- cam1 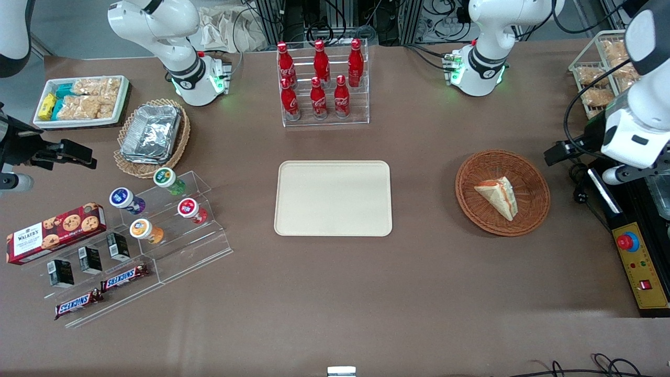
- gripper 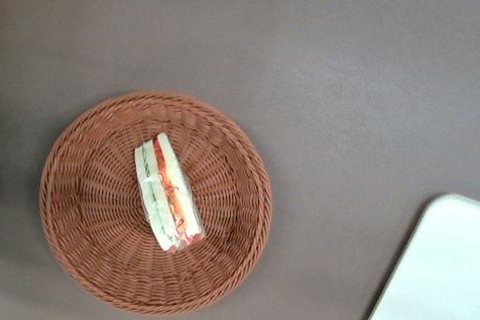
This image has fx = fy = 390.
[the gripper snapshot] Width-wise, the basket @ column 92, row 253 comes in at 292 mm.
